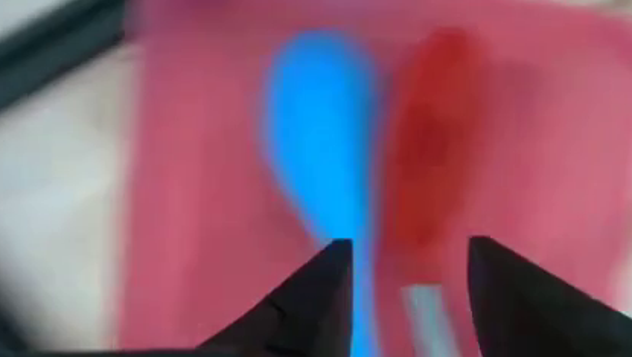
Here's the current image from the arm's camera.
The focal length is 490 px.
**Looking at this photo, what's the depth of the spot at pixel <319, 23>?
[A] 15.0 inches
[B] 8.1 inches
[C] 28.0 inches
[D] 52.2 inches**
B

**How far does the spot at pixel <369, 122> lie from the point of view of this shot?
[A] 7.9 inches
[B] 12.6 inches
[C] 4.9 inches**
A

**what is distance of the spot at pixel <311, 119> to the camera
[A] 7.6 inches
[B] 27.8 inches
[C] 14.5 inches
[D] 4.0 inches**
A

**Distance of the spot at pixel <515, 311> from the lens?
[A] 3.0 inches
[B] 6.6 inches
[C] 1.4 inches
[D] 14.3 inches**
A

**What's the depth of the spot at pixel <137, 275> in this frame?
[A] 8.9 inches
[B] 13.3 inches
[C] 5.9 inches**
A

